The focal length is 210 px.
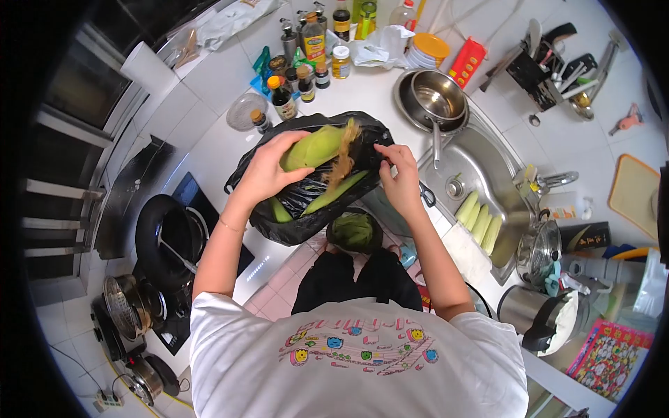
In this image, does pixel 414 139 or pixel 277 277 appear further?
pixel 277 277

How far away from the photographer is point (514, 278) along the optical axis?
60.9 cm

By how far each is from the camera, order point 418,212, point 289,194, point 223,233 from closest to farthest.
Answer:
point 223,233 → point 418,212 → point 289,194

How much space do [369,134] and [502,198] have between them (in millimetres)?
757

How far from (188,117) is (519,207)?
139.1 cm

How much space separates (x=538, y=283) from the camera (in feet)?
1.814

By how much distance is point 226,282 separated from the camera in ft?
1.012

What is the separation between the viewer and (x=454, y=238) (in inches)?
24.60

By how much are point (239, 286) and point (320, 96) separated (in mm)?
1334

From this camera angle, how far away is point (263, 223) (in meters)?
0.527

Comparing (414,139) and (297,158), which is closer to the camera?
(297,158)

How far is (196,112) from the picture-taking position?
1.662ft

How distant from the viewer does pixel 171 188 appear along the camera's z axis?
0.627 m

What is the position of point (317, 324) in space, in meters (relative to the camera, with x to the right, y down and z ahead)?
(-0.043, 0.156, 0.274)

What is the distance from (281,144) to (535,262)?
100.8cm

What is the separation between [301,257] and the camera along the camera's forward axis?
4.399 feet

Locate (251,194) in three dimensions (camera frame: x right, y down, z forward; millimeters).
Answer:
(-142, -31, 293)

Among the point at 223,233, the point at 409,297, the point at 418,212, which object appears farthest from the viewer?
the point at 409,297

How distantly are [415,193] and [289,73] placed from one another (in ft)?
1.658

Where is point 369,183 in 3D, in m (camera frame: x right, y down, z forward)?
(0.049, -0.072, 0.483)

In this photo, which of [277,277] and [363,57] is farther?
[277,277]

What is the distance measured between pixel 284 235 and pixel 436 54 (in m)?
0.739

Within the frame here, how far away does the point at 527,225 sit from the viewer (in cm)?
78.8
